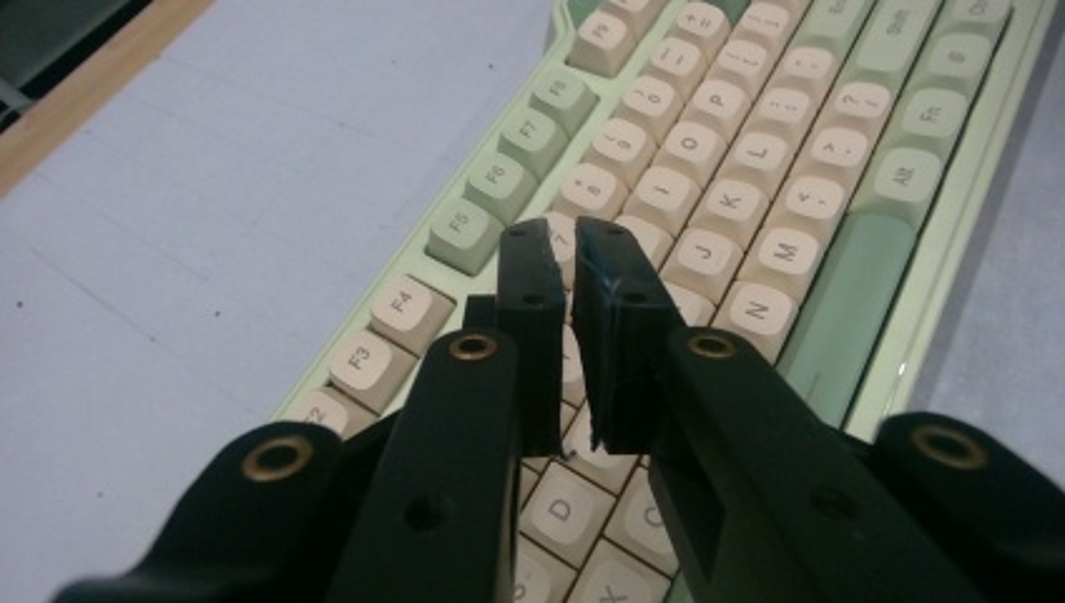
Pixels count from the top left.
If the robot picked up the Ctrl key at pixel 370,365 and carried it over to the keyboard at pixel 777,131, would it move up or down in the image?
up
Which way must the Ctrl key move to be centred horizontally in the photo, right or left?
right
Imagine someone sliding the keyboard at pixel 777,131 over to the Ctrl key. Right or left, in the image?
left
